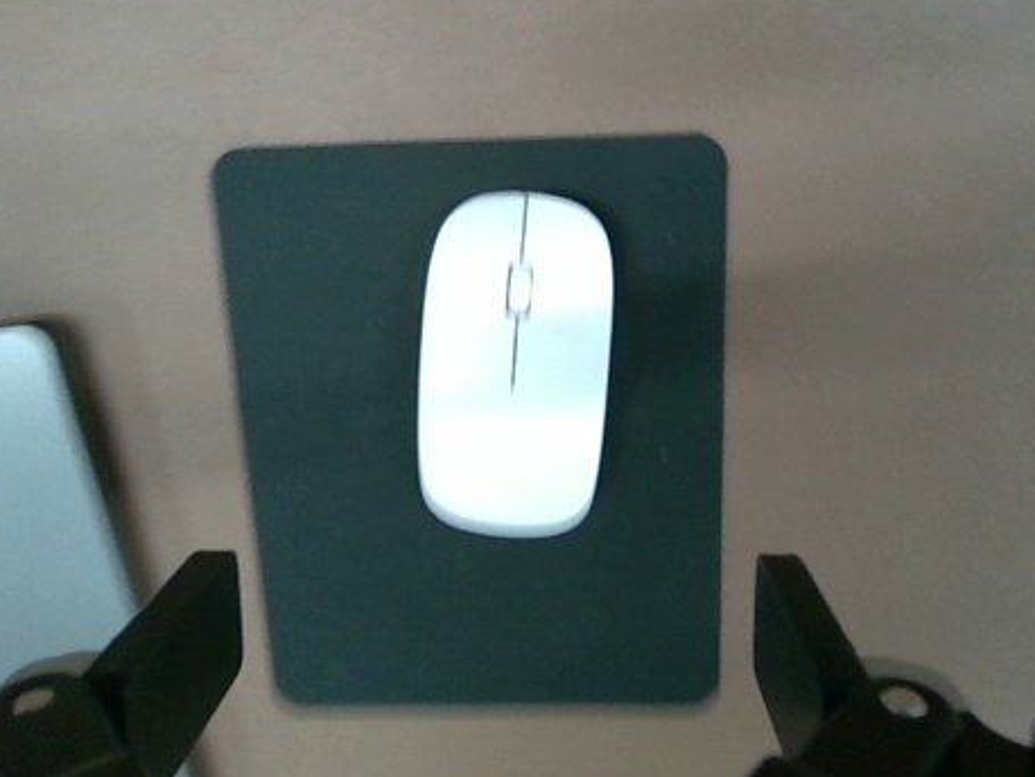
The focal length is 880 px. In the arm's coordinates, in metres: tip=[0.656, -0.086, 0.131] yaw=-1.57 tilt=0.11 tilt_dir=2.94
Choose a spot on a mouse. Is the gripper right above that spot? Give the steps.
Mouse: at (516, 358)
Going straight down, the gripper lands at: (525, 401)
Error right in the image ≈ -0.002 m
Error up in the image ≈ 0.014 m
Image right, in the arm's axes = (cos(yaw), sin(yaw)) = (cos(-1.57), sin(-1.57)) = (0.001, -1.000)
Image up, in the arm's axes = (-sin(yaw), cos(yaw)) = (1.000, 0.001)
Move = error right × image right + error up × image up = -0.002 × (0.001, -1.000) + 0.014 × (1.000, 0.001) = (0.014, 0.002) m
New position = tip + move = (0.656, -0.086) + (0.014, 0.002) = (0.670, -0.084) m
Length of the move = √(0.014² + 0.002²) = 0.014 m
Lined up (within 0.02 m)? 0.014 < 0.02, so yes
